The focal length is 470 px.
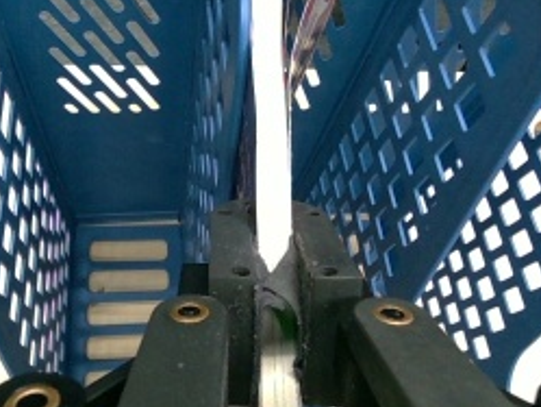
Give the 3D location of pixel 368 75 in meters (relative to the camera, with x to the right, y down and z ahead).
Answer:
(0.046, -0.061, 0.233)

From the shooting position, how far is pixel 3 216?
0.18 meters

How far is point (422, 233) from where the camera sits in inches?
7.55

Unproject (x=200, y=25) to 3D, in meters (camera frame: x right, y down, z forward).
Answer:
(-0.029, -0.074, 0.195)

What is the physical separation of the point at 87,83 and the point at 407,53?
148 mm

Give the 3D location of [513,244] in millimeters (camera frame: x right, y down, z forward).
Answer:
(129, 22, 263)

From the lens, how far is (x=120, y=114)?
0.25 meters

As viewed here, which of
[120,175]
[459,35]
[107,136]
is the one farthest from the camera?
[120,175]

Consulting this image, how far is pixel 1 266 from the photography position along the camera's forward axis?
0.588ft

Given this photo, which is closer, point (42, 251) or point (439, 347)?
point (439, 347)

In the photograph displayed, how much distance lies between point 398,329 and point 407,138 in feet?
0.47

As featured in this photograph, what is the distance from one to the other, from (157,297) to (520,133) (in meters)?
0.27

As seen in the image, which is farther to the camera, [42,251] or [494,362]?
[494,362]

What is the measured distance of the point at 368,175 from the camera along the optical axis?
0.24 meters

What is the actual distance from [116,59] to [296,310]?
172 mm

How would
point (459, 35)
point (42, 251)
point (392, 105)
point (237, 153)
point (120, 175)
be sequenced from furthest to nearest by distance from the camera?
point (120, 175), point (42, 251), point (392, 105), point (459, 35), point (237, 153)

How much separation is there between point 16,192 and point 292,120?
0.15 m

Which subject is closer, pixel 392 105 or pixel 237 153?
pixel 237 153

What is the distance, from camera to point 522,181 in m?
0.26

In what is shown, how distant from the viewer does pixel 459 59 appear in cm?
17.6

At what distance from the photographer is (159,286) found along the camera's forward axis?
1.126ft

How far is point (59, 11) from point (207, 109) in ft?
0.24

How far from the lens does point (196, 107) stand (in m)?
0.22
